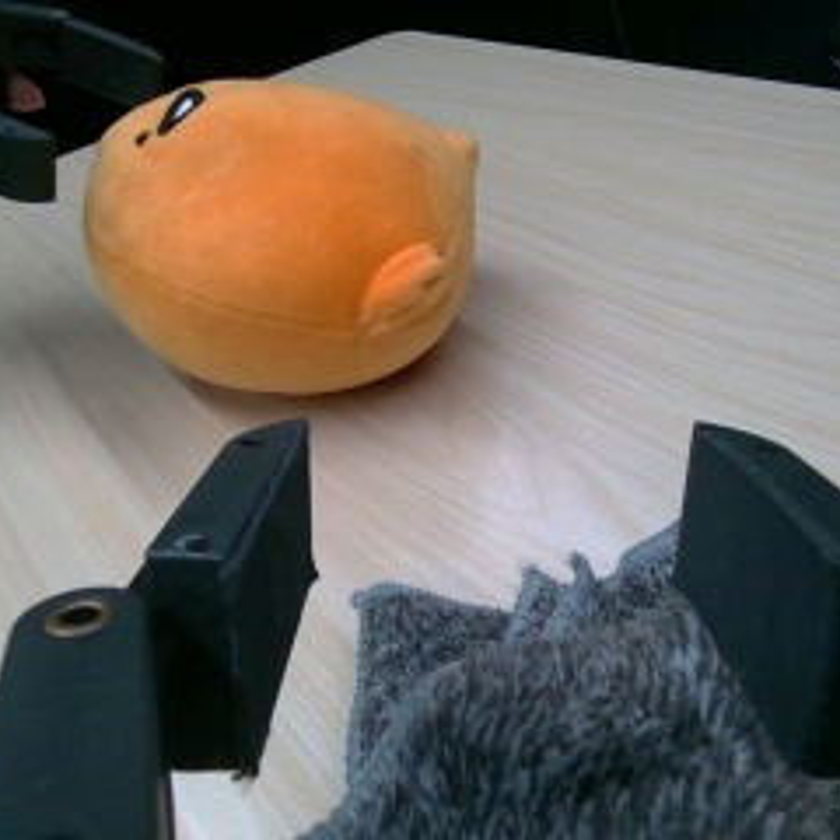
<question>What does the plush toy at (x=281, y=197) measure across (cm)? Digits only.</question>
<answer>13.1</answer>
